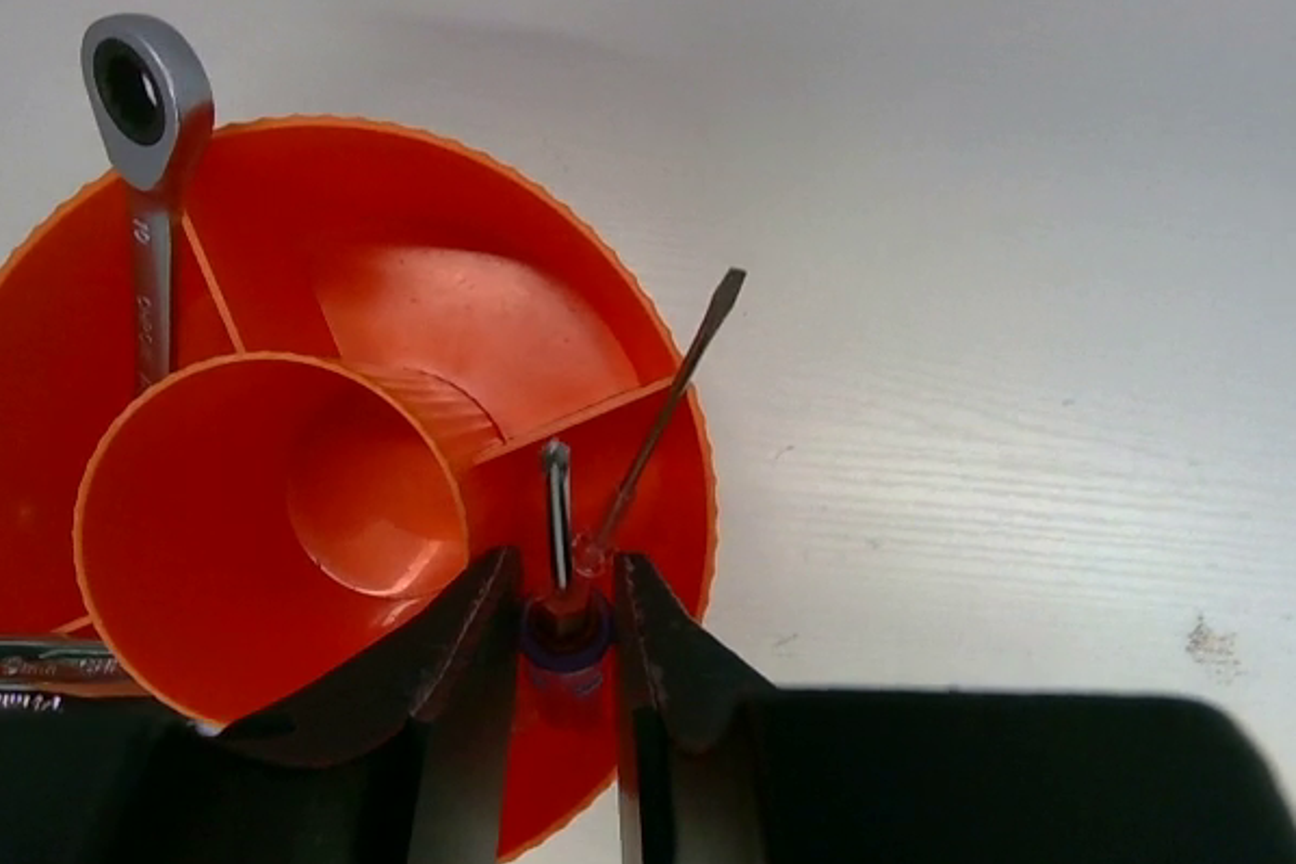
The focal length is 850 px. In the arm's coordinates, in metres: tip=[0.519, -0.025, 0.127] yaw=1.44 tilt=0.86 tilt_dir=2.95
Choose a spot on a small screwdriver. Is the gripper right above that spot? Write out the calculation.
Small screwdriver: pixel (562, 637)
Spot straight below the gripper: (562, 568)
Error right in the image: about 0.000 m
Error up in the image: about -0.011 m
Image right, in the arm's axes = (cos(yaw), sin(yaw)) = (cos(1.44), sin(1.44)) = (0.130, 0.991)
Image up, in the arm's axes = (-sin(yaw), cos(yaw)) = (-0.991, 0.130)
Move = error right * image right + error up * image up = 0.000 * (0.130, 0.991) + (-0.011) * (-0.991, 0.130) = (0.011, -0.001) m
Target = tip + move = (0.519, -0.025) + (0.011, -0.001) = (0.530, -0.026) m
Distance to move = sqrt(0.011^2 + (-0.001)^2) = 0.011 m
Lined up (within 0.02 m)? 0.011 < 0.02, so yes
